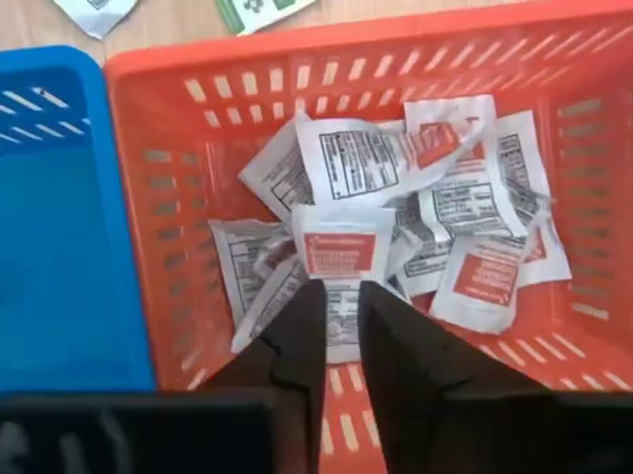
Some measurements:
Operator: what's the real distance the point at (164, 182) to the point at (405, 157)
Answer in centimetres.
Robot: 7.7
Operator: How far does the point at (235, 377) lie from the point of view of this shot? Answer in centimetres.
Robot: 6.2
Operator: Which is nearer to us in this shot, the point at (543, 282) or the point at (164, 182)?
Robot: point at (164, 182)
Operator: Of the point at (405, 157) and the point at (86, 59), which one is farther from the camera?
Robot: point at (405, 157)
Operator: If you stretched a string from the point at (256, 319) straight to the point at (86, 59), how long would it be? Answer in centimetres.
Robot: 9.5
